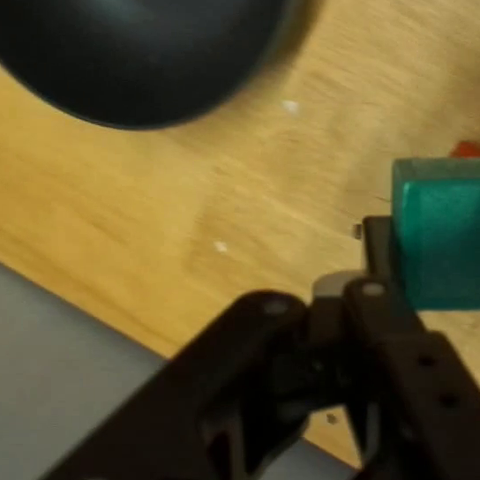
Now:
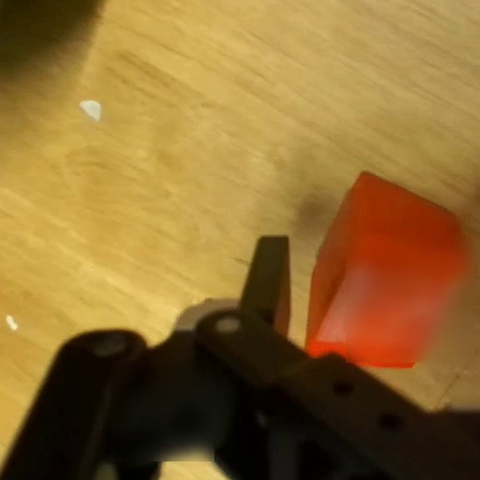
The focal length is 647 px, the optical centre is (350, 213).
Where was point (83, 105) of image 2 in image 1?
[285, 103]
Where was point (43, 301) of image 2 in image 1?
[243, 230]
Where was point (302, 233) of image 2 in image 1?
hidden
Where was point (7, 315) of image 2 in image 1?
[218, 241]
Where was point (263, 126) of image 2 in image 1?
[399, 115]
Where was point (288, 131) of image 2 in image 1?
[414, 118]
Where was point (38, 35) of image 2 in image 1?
[261, 63]
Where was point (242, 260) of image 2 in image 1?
[380, 198]
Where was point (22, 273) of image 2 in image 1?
[231, 212]
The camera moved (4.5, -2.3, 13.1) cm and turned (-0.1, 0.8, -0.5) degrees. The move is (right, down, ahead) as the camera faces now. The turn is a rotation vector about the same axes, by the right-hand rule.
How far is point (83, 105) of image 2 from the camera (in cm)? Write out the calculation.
In image 1: (285, 103)
Lens distortion: small
With the camera's turn undone = (285, 103) rotated by (0.1, -0.8, 0.5) degrees = (277, 101)
Parallax in x = 277 - 83 = 194 px
Pixels from centre = 277 - 350 = -73 px
Depth = (focal length · move right - pixels from centre · move ahead) / parallax = (647 · 4.5 - (-73) · 13.1) / 194 = (2911.5 - (-956.3)) / 194 = 3867.8 / 194 = 19.9 cm
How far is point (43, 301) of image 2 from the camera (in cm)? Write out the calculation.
In image 1: (243, 230)
Lens distortion: small
With the camera's turn undone = (243, 230) rotated by (0.1, -0.8, 0.5) degrees = (234, 228)
Parallax in x = 234 - 43 = 191 px
Pixels from centre = 234 - 350 = -116 px
Depth = (focal length · move right - pixels from centre · move ahead) / parallax = (647 · 4.5 - (-116) · 13.1) / 191 = (2911.5 - (-1519.6)) / 191 = 4431.1 / 191 = 23.2 cm
